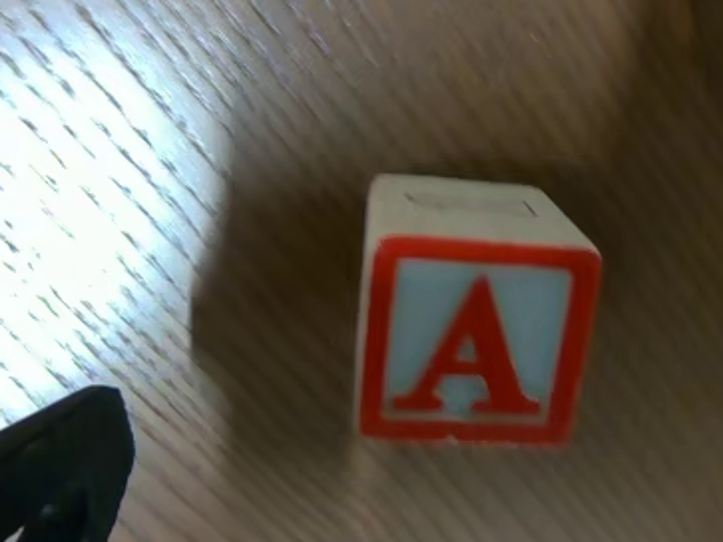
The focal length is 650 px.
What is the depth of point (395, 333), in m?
0.08
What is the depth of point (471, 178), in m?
0.11
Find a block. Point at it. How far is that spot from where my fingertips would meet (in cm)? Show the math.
Where the fingertips would meet: at (425, 423), depth ≈ 9.5 cm
Block: at (481, 262), depth ≈ 8.2 cm
Forward = object depth − fingertip depth = 8.2 − 9.5 = -1.3 cm
Right of the fingertips ≈ 0.7 cm
Down from the fingertips ≈ -2.5 cm
Distance = √(forward² + right² + down²) = √((-1.3)² + 0.7² + (-2.5)²) = 2.9 cm
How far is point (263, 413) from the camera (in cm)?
11.9
